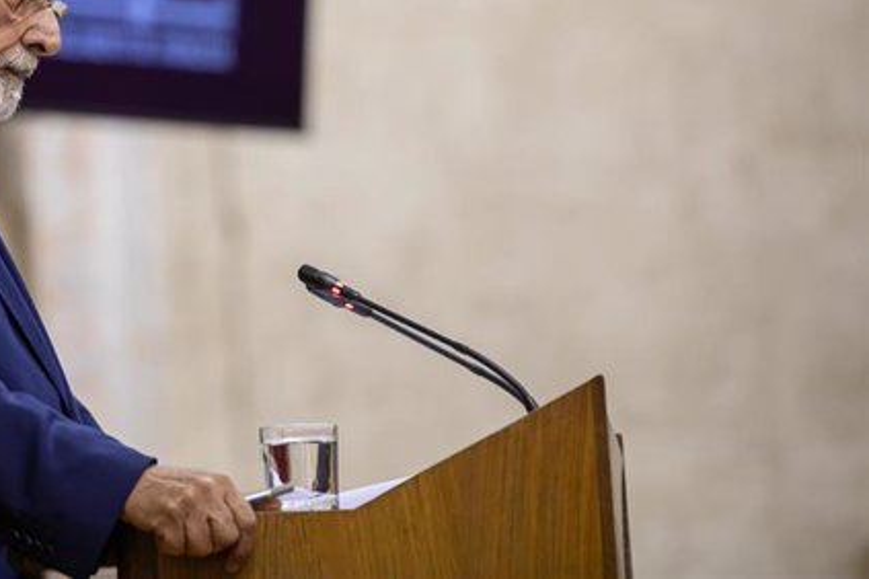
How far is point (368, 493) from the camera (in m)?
6.187
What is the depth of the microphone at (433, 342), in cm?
680.1
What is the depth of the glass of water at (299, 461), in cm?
616.4
